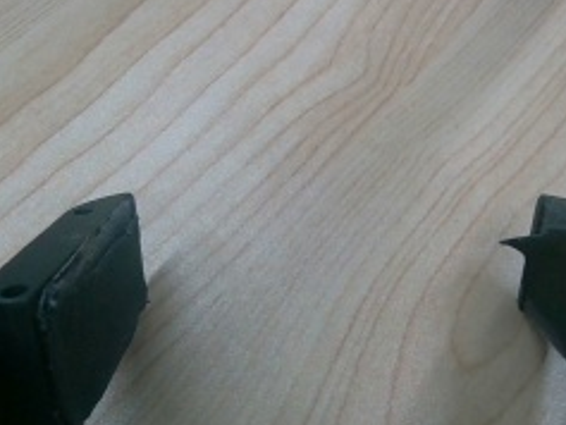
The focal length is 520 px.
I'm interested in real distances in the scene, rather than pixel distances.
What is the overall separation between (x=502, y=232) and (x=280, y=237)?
0.153ft

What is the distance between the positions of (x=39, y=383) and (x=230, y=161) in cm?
6.5

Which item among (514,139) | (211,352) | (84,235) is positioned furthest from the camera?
(514,139)

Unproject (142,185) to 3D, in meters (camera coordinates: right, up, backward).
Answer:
(-0.031, 0.006, -0.114)

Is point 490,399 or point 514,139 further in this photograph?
point 514,139

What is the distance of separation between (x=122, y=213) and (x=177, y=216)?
2.6 cm

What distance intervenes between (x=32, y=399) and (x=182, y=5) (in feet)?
0.357

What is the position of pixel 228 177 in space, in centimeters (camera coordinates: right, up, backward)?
(-1.2, 0.7, -11.5)

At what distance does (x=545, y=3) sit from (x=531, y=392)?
104 millimetres

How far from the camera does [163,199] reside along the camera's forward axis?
112 mm

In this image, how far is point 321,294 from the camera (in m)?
0.102

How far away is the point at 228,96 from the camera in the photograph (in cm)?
12.5

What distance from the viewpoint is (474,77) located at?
5.01 inches

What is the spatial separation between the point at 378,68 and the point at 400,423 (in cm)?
8.3

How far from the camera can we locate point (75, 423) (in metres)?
0.067

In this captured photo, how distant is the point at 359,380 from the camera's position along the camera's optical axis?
0.094 meters

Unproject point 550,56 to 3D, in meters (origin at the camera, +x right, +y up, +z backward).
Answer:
(0.068, 0.039, -0.131)

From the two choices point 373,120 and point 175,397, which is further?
point 373,120

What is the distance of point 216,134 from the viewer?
120mm

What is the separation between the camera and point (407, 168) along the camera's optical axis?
0.378ft

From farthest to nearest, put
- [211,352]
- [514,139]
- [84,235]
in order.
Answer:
[514,139], [211,352], [84,235]

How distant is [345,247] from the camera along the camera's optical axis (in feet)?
0.350

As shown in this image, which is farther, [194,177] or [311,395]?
[194,177]
